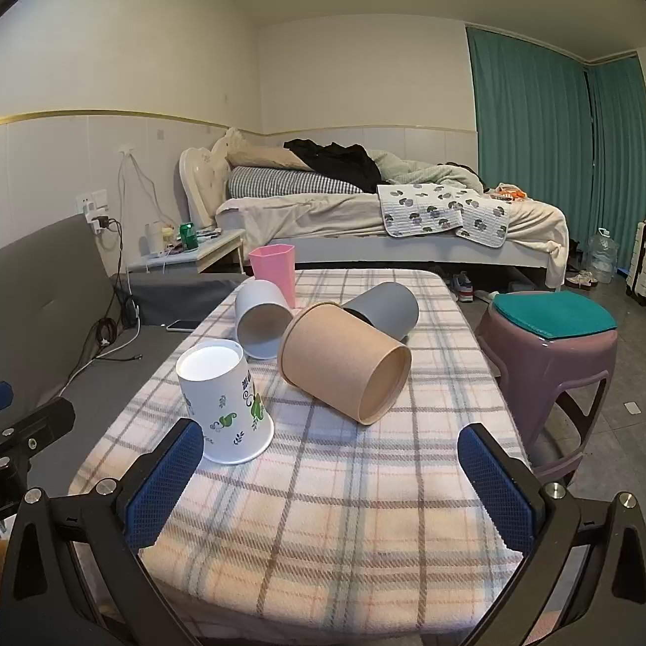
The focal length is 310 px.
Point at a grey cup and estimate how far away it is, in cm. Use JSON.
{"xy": [387, 311], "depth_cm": 31.0}
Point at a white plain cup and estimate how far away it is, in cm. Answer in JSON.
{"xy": [260, 326], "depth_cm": 35.0}
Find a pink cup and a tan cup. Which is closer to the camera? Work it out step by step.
Pink cup: at (274, 271), depth: about 42.0 cm
Tan cup: at (347, 363), depth: about 22.5 cm
Depths: 22.5 < 42.0
Closer to the camera: tan cup
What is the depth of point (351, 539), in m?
0.163
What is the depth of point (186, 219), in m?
1.503
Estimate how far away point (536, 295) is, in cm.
56.6
